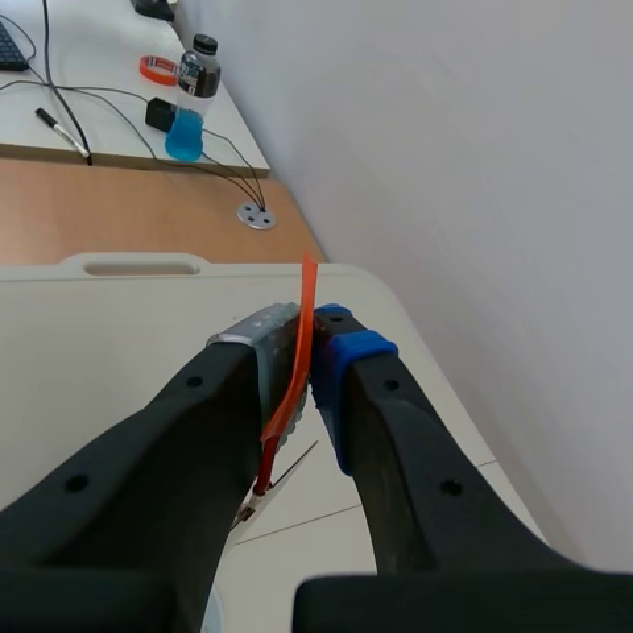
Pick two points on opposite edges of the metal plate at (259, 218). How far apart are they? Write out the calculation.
True size: about 7.4 cm
Edges: (237, 208), (274, 225)
Apparent size = sqrt((274 - 237)^2 + (225 - 208)^2) = 41 px
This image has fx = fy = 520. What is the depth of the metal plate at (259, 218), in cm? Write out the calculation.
Distance from the camera = focal length * true size / apparent size = 520 * 7.4 / 41 = 93.9 cm
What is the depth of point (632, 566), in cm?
54.5
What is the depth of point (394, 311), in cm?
58.8
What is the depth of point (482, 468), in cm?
48.8
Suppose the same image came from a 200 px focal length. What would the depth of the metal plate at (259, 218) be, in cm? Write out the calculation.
Distance from the camera = focal length * true size / apparent size = 200 * 7.4 / 41 = 36.1 cm
